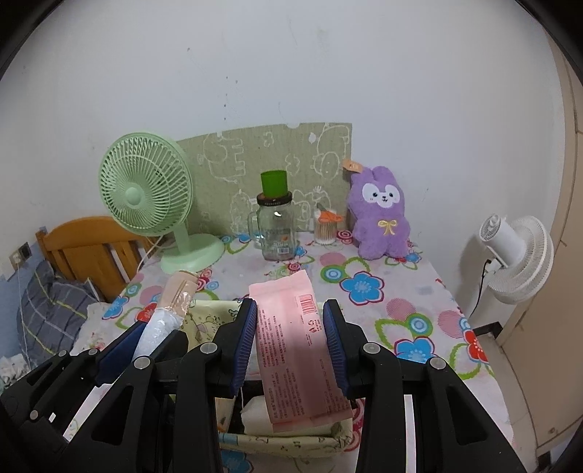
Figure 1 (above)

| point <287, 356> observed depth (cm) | 10.2 |
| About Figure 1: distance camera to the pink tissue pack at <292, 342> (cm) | 10.7 |
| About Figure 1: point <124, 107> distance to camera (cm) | 40.8 |
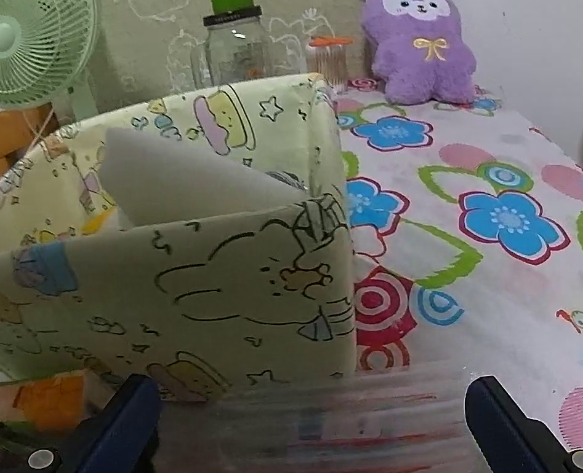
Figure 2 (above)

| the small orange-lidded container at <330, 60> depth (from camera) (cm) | 45.8 |
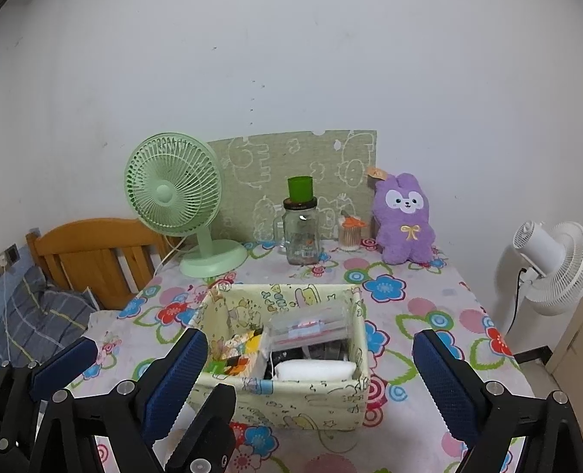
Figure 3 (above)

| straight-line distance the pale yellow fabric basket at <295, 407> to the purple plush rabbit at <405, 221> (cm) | 44.2 |
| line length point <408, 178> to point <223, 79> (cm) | 51.5 |
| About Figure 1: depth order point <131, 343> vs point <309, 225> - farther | point <309, 225> |
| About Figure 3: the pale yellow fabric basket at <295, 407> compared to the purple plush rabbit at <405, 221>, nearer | pale yellow fabric basket |
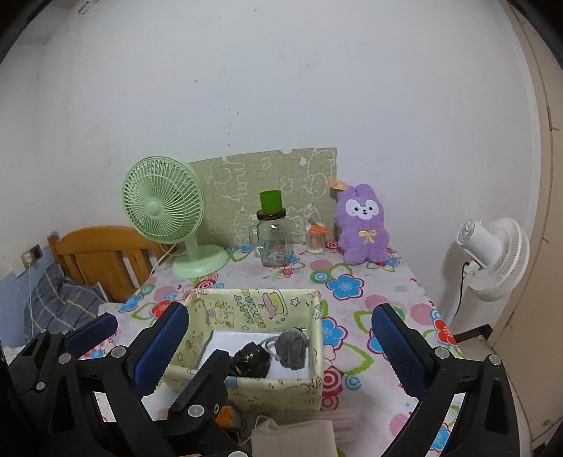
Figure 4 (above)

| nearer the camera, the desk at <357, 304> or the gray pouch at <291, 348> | gray pouch |
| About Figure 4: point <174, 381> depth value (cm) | 18.5 |
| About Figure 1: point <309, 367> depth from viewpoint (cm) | 9.7 |
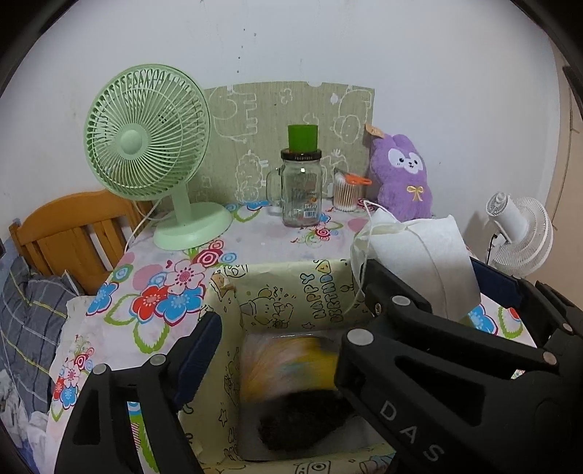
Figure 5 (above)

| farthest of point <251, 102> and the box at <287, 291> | point <251, 102> |
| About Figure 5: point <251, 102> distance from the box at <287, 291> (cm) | 41.5 |
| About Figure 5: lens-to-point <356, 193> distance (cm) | 44.9 |
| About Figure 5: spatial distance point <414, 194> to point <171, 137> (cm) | 43.4 |
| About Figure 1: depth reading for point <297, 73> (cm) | 39.4 |
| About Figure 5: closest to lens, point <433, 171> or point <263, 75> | point <263, 75> |
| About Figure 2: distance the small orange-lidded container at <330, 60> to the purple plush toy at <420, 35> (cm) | 12.0 |
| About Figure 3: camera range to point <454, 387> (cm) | 6.4 |
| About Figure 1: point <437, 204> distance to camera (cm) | 53.8 |
